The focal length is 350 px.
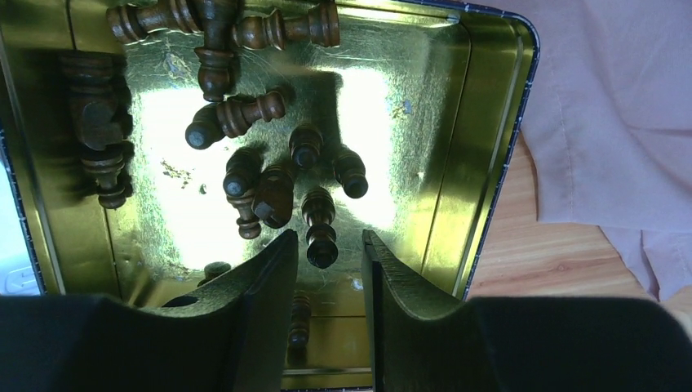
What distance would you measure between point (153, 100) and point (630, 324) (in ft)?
0.57

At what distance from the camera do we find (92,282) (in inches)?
6.30

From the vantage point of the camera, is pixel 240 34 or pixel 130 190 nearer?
pixel 240 34

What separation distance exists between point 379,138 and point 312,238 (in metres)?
0.06

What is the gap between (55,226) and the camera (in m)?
0.13

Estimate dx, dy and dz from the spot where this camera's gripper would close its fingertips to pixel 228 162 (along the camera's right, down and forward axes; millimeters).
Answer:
(-47, -34, 13)

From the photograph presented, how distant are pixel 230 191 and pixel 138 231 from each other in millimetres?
70

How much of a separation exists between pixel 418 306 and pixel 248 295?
3.8cm

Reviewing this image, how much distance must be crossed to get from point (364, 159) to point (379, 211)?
32 millimetres

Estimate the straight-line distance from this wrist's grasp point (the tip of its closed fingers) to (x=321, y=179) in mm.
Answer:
41

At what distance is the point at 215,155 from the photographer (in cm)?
16.8

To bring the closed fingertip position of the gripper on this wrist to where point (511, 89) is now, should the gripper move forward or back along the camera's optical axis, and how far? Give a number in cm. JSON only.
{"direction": "back", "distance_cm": 2.3}

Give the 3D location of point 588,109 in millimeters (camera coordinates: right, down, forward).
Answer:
(104, -36, 146)

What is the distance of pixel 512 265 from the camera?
0.22 meters

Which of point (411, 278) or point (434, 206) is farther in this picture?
point (434, 206)

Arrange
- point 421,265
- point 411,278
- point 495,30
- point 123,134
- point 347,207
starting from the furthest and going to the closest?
1. point 421,265
2. point 347,207
3. point 123,134
4. point 495,30
5. point 411,278

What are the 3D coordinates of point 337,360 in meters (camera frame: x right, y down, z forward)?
(-0.003, 0.090, 0.188)

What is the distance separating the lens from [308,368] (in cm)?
18.2

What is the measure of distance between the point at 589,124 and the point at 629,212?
0.06m

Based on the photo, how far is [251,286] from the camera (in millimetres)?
86

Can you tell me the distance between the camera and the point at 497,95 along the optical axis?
0.444ft

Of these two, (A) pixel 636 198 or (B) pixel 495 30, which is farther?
(A) pixel 636 198

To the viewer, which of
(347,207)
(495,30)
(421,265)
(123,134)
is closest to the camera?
(495,30)

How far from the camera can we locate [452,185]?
0.568ft

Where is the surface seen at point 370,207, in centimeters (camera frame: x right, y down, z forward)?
(1.5, 0.7, 18.9)

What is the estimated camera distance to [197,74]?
14.0cm

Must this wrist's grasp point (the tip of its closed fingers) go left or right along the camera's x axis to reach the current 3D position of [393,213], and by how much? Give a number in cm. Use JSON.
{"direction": "right", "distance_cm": 3.4}
